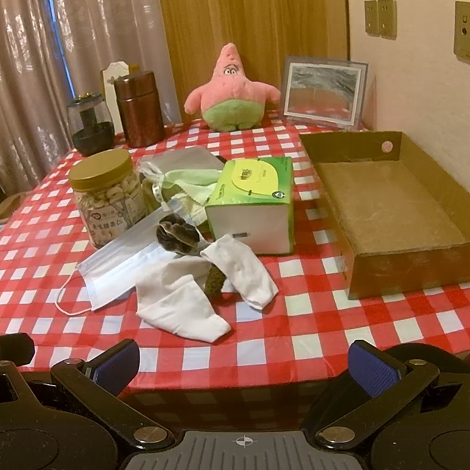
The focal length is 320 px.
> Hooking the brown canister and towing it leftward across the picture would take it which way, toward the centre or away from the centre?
Away from the centre.
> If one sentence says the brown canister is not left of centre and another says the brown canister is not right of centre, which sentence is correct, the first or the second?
The second.
